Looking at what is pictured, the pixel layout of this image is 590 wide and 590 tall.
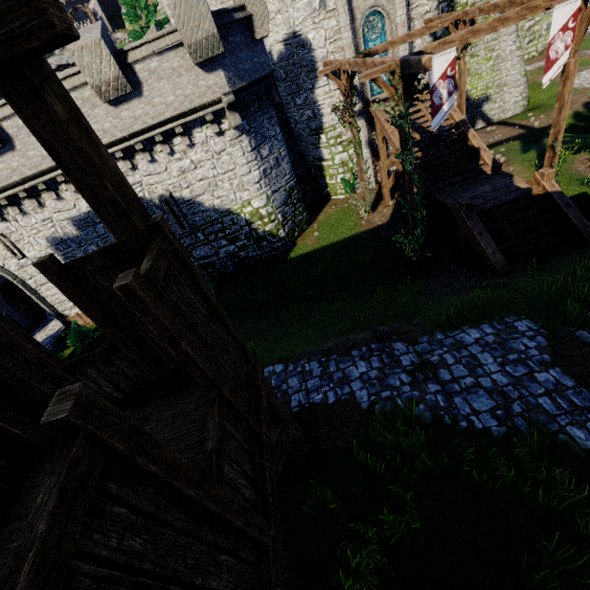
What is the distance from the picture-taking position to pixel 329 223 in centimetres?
1963

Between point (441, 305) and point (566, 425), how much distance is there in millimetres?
4890

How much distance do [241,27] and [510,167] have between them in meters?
14.2

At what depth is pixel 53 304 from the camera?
726 inches

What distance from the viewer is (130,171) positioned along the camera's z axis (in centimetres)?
1500

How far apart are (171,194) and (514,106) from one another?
2392cm

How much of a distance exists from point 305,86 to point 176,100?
8.40 metres

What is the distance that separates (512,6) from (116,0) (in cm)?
5825

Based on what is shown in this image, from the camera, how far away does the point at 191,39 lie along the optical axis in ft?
38.4

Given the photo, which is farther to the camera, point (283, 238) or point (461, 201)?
point (283, 238)

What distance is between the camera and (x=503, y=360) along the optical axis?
20.9ft

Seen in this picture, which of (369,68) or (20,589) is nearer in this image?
(20,589)

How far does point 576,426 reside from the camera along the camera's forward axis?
5.03 m

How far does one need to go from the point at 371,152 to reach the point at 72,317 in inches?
842

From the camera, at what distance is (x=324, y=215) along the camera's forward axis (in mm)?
20802

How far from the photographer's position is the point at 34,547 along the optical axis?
0.95m

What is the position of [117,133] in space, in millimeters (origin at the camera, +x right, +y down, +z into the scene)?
(-7762, -7058, 13587)

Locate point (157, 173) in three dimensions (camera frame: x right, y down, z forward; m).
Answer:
(-6.75, -5.96, 15.23)

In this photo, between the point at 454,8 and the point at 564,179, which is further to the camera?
the point at 454,8

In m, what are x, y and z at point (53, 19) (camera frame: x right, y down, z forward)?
(-1.31, -1.50, 1.70)

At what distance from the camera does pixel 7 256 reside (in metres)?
16.4

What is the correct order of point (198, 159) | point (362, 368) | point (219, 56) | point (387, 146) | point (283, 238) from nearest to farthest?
point (362, 368) → point (219, 56) → point (198, 159) → point (283, 238) → point (387, 146)

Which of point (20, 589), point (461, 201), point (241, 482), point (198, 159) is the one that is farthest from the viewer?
point (198, 159)
